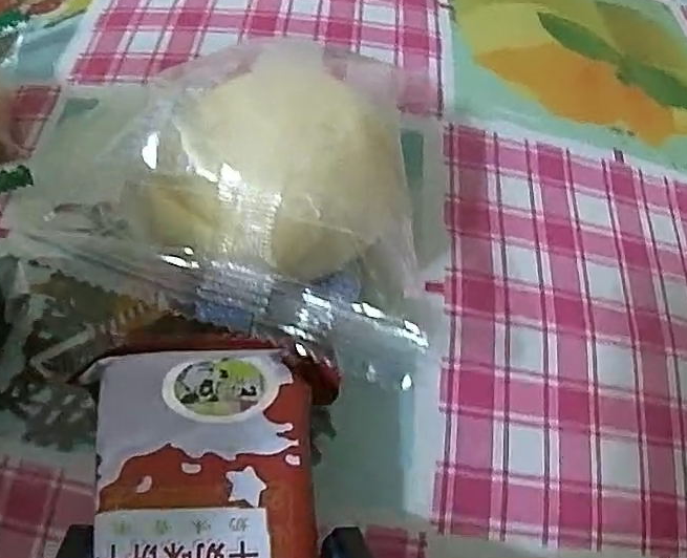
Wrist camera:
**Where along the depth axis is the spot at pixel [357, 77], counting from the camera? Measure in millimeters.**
148mm.

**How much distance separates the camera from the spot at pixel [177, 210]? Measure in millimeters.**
124mm.

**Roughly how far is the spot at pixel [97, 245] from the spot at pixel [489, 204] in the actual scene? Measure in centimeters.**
11.1cm.

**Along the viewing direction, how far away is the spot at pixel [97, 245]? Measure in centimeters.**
12.9cm.

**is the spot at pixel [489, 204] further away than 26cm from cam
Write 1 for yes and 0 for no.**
0

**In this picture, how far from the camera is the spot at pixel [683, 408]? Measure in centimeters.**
15.6cm.

